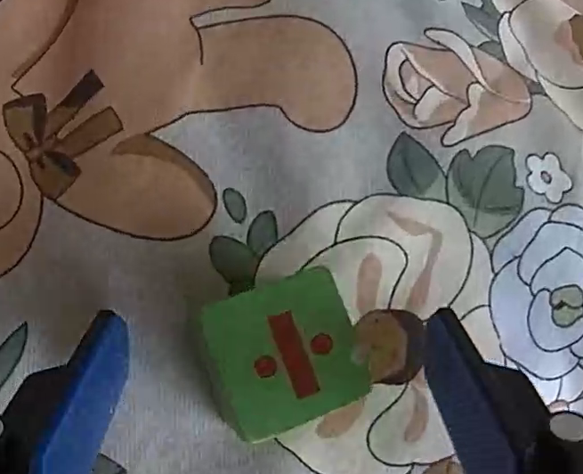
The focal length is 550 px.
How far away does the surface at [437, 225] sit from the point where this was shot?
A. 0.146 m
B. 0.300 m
A
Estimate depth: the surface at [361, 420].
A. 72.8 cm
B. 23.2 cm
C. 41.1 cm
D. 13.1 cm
D
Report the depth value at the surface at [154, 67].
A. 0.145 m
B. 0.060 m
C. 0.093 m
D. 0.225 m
A
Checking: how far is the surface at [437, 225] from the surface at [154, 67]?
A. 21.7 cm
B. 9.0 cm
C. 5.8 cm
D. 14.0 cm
B
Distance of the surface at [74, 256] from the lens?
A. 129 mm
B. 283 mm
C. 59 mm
A
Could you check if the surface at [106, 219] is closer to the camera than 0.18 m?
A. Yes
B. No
A
